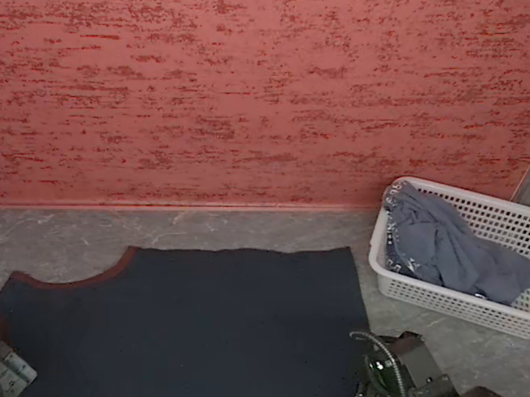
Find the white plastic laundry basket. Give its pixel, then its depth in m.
(481, 259), 1.093 m
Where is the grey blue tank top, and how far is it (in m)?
(426, 238), 1.037 m
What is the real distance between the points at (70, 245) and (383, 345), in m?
0.711
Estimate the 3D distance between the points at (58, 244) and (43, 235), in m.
0.045
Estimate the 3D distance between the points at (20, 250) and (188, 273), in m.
0.344
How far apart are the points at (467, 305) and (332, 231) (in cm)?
31.5
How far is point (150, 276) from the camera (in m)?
1.118
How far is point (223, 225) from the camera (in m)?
1.218
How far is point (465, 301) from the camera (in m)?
0.993
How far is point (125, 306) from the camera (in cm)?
109.3
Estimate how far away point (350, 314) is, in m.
1.071
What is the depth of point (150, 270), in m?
1.124
